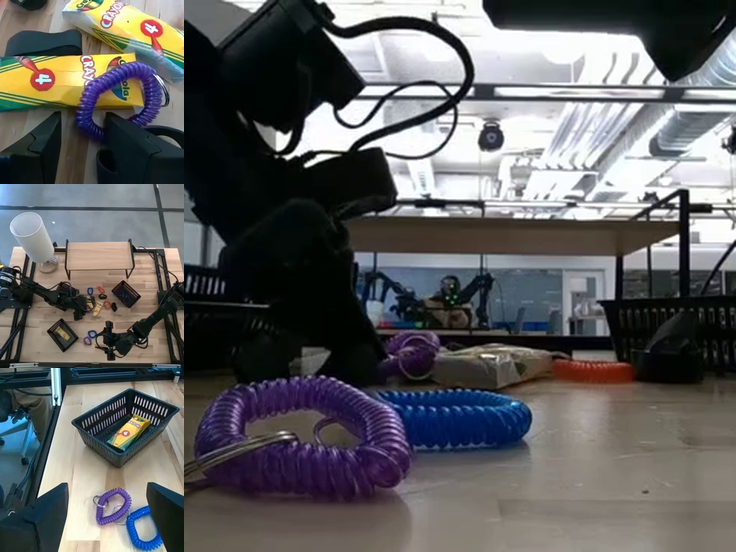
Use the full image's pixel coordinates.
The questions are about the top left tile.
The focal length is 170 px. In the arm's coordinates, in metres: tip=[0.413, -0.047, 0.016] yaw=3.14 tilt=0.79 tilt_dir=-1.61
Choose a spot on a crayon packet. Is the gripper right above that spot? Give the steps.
Crayon packet: at (56, 81)
Going straight down, the gripper lands at: (83, 122)
Error right in the image ≈ -0.017 m
Error up in the image ≈ 0.020 m
Image right, in the arm's axes = (cos(yaw), sin(yaw)) = (cos(3.14), sin(3.14)) = (-1.000, 0.002)
Image up, in the arm's axes = (-sin(yaw), cos(yaw)) = (-0.002, -1.000)
Move = error right × image right + error up × image up = -0.017 × (-1.000, 0.002) + 0.020 × (-0.002, -1.000) = (0.017, -0.020) m
Target = tip + move = (0.413, -0.047) + (0.017, -0.020) = (0.430, -0.067) m
Length of the move = √(0.017² + (-0.020)²) = 0.026 m
Lined up (within 0.02 m)? 0.026 ≥ 0.02, so no
